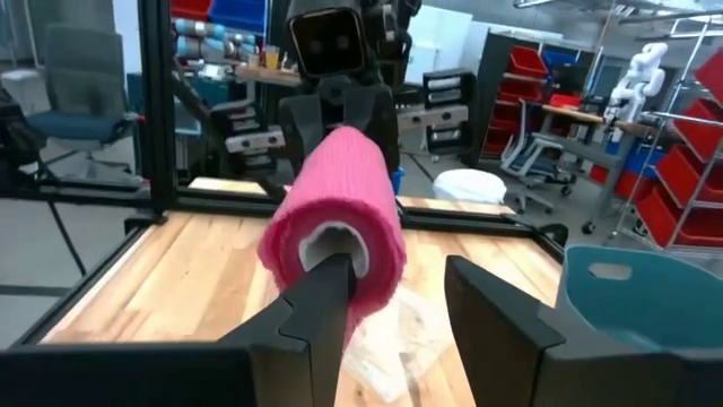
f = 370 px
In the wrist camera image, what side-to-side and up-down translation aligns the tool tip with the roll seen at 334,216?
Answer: 18mm left / 19mm up.
